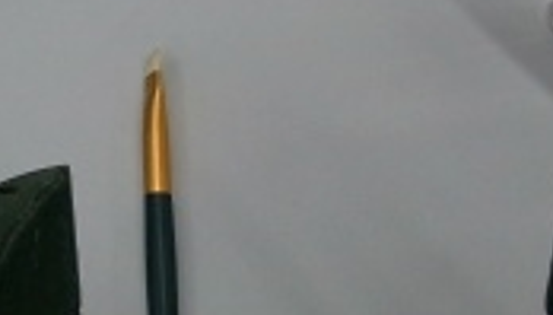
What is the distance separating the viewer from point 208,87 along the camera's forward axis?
0.198m

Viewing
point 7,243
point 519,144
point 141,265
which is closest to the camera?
point 7,243

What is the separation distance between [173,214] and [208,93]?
1.44 inches

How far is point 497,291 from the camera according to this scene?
0.618 ft

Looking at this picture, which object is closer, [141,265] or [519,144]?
[141,265]

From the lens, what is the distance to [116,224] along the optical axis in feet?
0.603

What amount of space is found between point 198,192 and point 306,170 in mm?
31

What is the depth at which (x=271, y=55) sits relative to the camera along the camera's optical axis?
204mm

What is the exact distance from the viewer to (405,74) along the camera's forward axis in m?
0.206

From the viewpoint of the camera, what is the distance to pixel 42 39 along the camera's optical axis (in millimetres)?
198

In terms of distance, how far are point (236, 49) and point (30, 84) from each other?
0.060 m

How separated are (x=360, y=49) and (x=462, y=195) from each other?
5.2 cm

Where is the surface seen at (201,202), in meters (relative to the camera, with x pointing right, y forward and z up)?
(-0.020, 0.188, -0.012)

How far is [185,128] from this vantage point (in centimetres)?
19.4

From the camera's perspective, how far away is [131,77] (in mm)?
197

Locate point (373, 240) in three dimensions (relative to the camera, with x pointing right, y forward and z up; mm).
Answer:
(26, 189, -23)

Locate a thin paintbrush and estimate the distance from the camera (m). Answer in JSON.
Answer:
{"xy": [160, 310], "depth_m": 0.176}
